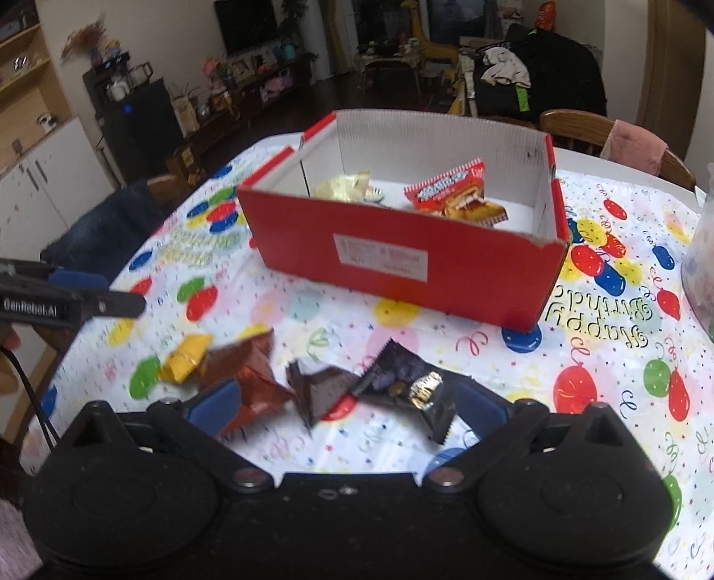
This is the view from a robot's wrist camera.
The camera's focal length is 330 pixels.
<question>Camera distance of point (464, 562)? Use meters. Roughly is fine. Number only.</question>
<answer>0.04</answer>
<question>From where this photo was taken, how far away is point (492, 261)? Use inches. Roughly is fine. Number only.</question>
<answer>9</answer>
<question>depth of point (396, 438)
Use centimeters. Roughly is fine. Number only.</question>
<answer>23</answer>
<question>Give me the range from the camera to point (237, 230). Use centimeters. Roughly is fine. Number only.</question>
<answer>43</answer>
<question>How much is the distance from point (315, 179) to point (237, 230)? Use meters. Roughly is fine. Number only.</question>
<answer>0.13</answer>
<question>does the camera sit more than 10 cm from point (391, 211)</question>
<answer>yes</answer>
